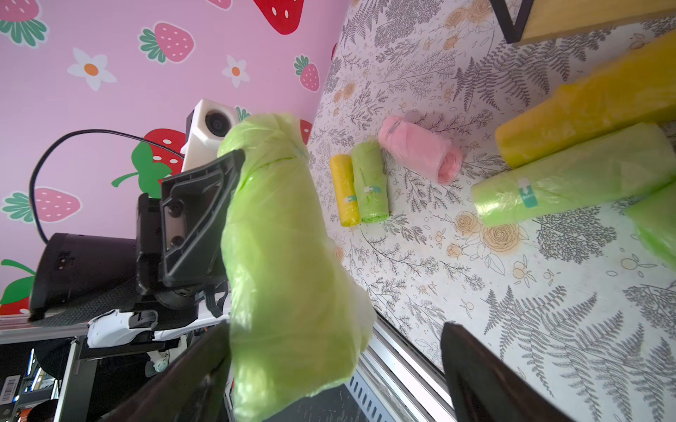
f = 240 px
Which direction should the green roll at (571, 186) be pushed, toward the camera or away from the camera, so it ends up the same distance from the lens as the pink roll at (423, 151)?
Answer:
Away from the camera.
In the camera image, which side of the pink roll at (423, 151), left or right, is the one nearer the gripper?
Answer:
Left.
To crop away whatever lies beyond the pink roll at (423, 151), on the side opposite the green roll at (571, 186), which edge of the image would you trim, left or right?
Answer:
Left.
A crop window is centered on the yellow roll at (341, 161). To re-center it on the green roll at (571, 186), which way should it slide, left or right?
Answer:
Right.
